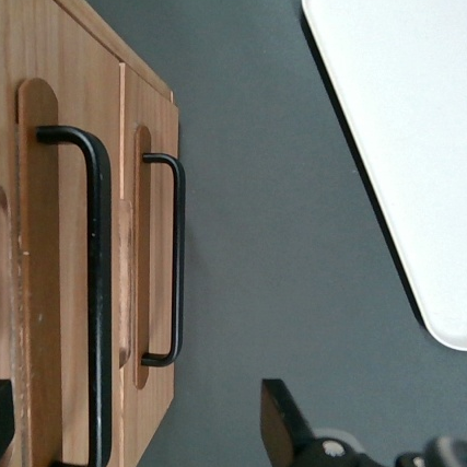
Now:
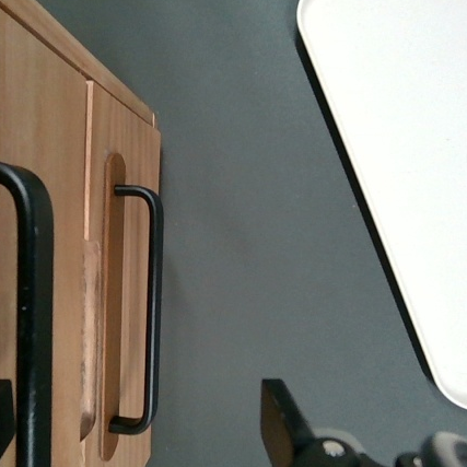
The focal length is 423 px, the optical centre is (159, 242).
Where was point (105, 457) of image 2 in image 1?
[138, 386]
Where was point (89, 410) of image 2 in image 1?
[124, 346]
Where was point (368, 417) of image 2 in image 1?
[366, 359]
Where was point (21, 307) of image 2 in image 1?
[90, 234]
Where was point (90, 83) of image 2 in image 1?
[122, 65]
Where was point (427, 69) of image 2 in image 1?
[421, 43]
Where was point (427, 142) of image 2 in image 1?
[420, 111]
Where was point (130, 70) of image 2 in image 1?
[149, 51]
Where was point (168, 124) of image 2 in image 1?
[185, 100]
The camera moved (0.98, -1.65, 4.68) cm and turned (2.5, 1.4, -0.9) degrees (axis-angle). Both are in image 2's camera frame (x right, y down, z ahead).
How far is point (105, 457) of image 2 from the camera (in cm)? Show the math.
In image 1: (138, 386)
Lens distortion: small
Corrected for the turn = (138, 386) rotated by (-2.5, -1.4, 0.9) degrees = (125, 407)
Shift in y = 407 - 457 = -50 px
Pixels from centre = 407 - 242 = 165 px
Depth = (focal length * move down - pixels from centre * move ahead) / shift = (423 * (-1.65) - 165 * 4.68) / (-50) = (-697.95 - 772.2) / (-50) = -1470.15 / (-50) = 29.4 cm
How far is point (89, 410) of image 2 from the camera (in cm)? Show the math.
In image 1: (124, 346)
Lens distortion: small
Corrected for the turn = (124, 346) rotated by (-2.5, -1.4, 0.9) degrees = (111, 365)
Shift in y = 365 - 410 = -45 px
Pixels from centre = 365 - 242 = 123 px
Depth = (focal length * move down - pixels from centre * move ahead) / shift = (423 * (-1.65) - 123 * 4.68) / (-45) = (-697.95 - 575.64) / (-45) = -1273.59 / (-45) = 28.3 cm
